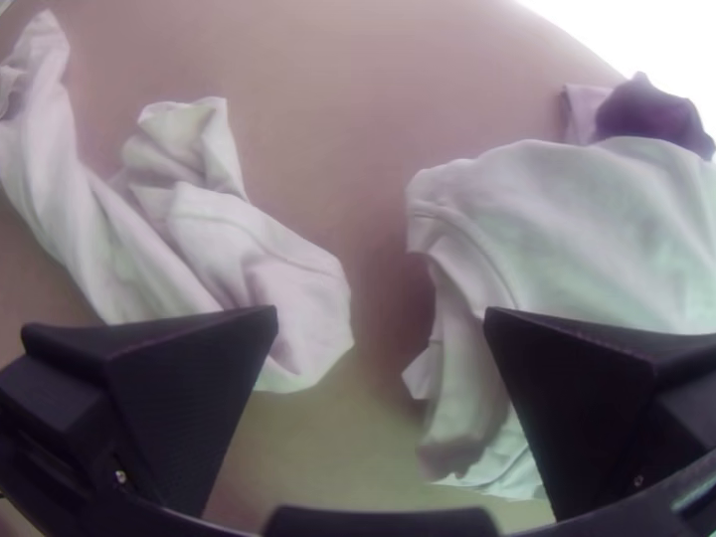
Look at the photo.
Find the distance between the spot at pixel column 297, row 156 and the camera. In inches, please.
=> 9.5 inches
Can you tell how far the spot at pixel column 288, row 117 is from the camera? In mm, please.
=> 245 millimeters
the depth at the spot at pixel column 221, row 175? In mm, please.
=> 207 millimeters
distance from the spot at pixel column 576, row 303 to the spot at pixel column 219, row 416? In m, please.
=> 0.157 meters
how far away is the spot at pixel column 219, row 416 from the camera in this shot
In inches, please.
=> 3.0 inches
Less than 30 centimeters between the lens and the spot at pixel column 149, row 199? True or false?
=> true
